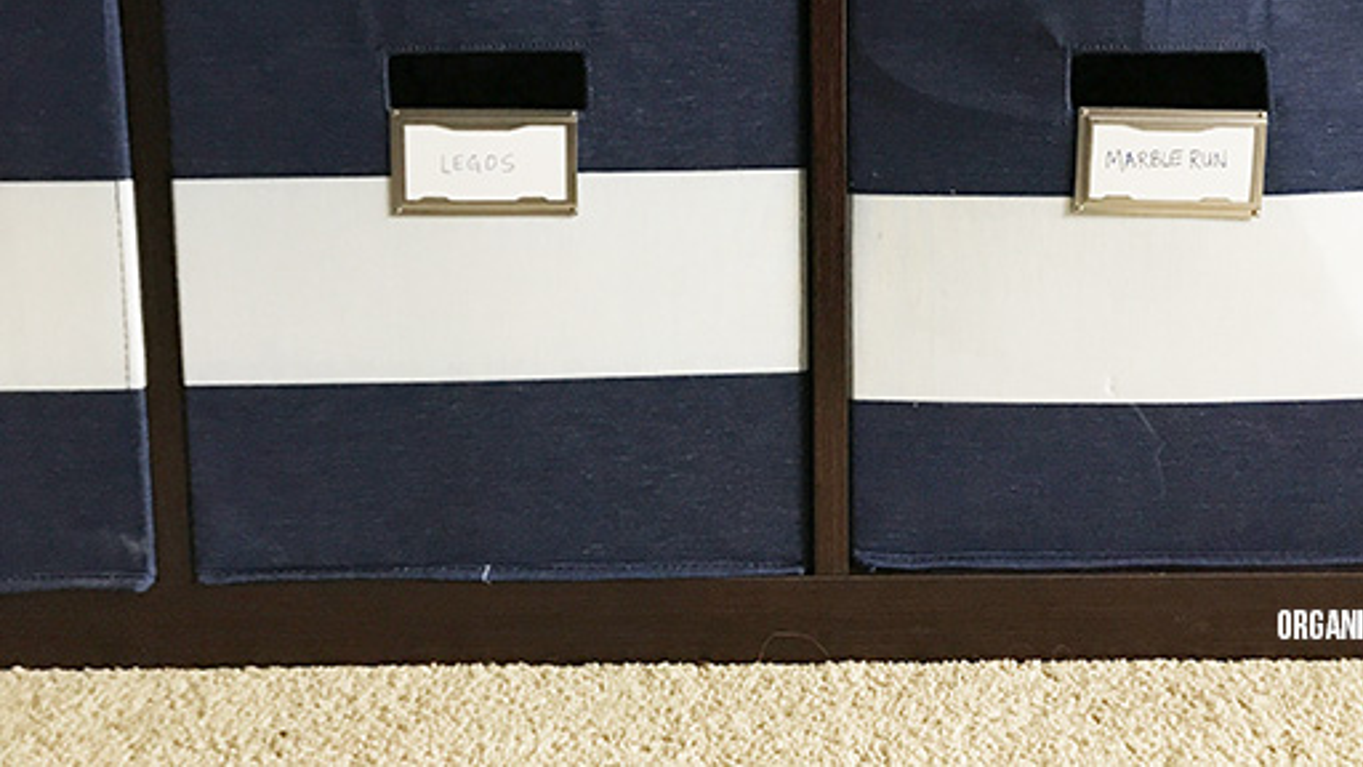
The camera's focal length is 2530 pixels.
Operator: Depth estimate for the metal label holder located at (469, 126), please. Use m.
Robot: Approx. 1.29 m
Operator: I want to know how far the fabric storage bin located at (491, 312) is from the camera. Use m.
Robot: Approx. 1.30 m
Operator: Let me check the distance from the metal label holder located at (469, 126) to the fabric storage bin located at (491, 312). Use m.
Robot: Approx. 0.10 m
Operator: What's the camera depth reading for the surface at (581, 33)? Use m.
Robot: Approx. 1.29 m
